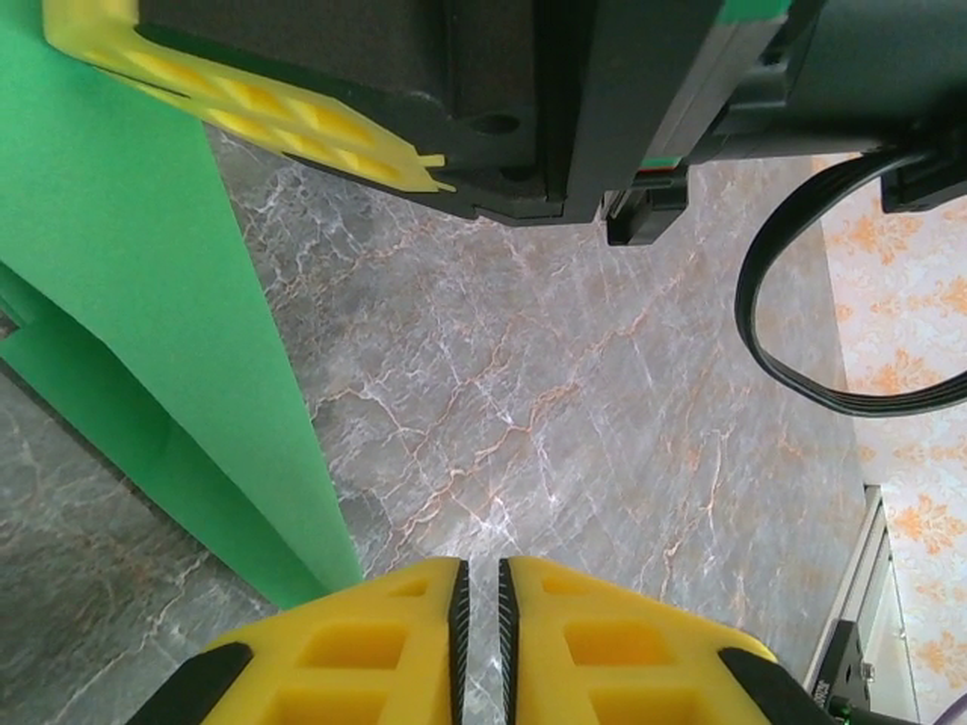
- The green paper at pixel (x=145, y=339): how far above or below the gripper axis, as the wrist camera sees it? Give it in centimeters. A rough figure will do.
- up: 3 cm
- can u tell if the green paper at pixel (x=145, y=339) is left or right of gripper
- left
